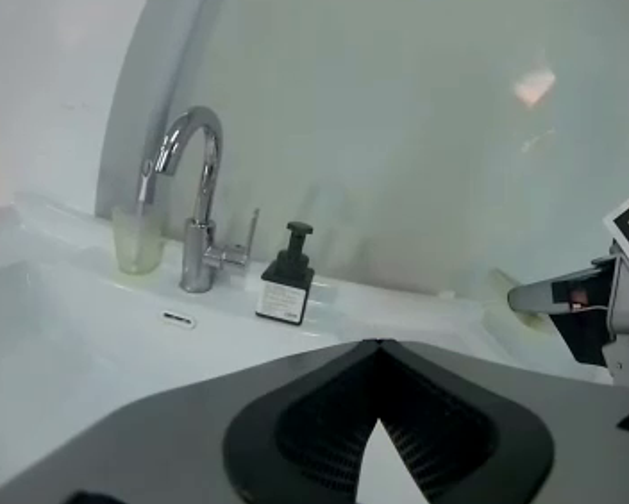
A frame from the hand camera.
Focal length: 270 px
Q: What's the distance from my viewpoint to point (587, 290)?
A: ~14.7 cm.
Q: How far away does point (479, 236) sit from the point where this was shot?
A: ~57.8 cm.
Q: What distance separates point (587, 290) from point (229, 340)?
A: ~41.6 cm.
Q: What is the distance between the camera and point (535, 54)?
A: ~42.6 cm.
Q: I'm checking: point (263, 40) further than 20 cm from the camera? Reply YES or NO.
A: YES.
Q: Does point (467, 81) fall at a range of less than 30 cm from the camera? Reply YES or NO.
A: NO.
